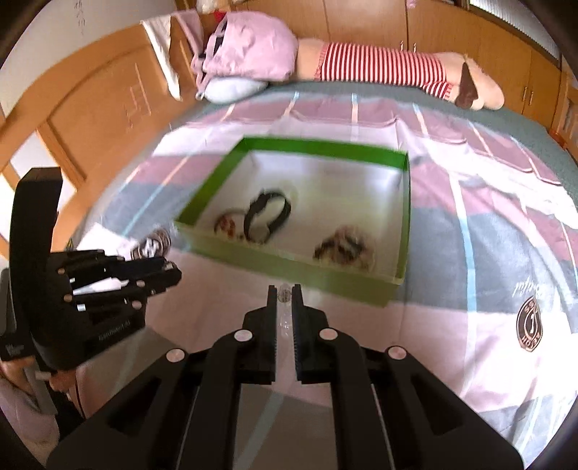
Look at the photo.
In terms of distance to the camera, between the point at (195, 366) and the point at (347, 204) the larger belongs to the point at (347, 204).
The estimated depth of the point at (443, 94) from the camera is 54 cm.
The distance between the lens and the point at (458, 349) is 17 cm.
